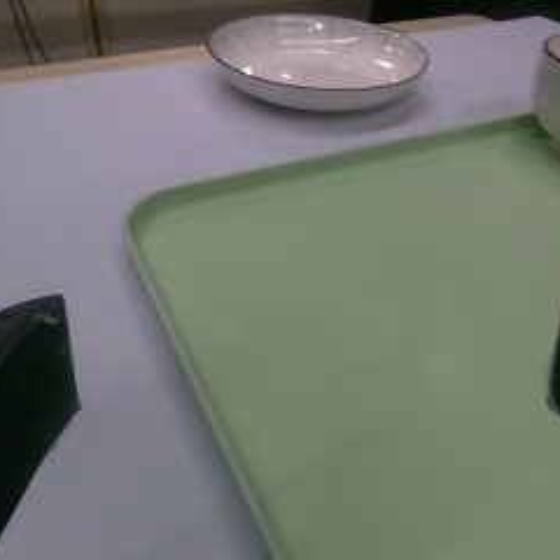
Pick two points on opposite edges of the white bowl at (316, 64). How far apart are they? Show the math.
True size ≈ 17.2 cm
Edges: (209, 50), (420, 74)
Size in the image = √((420 − 209)² + (74 − 50)²) = 212 px
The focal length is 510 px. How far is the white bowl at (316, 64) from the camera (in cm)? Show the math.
Distance from the camera = focal length × true size / size in the image = 510 × 17.2 / 212 = 41.4 cm
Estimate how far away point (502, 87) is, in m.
0.447
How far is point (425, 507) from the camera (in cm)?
16.9
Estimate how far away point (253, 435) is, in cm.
18.5
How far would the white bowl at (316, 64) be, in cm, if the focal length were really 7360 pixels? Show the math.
Distance from the camera = focal length × true size / size in the image = 7360 × 17.2 / 212 = 597.1 cm
